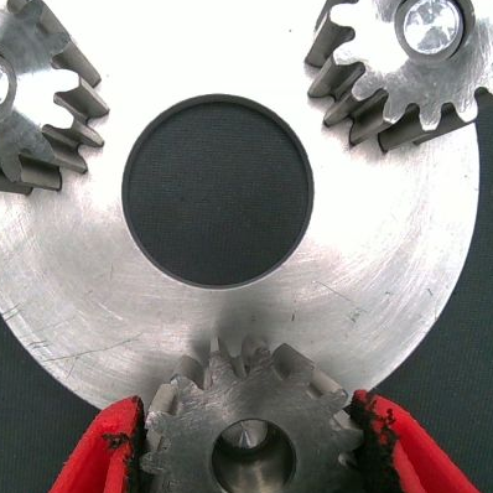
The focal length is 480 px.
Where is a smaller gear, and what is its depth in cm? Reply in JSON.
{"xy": [253, 436], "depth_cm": 9.7}
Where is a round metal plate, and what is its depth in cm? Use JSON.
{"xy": [366, 284], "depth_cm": 12.9}
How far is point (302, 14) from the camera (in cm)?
11.8
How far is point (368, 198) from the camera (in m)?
0.125
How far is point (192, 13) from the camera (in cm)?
11.9
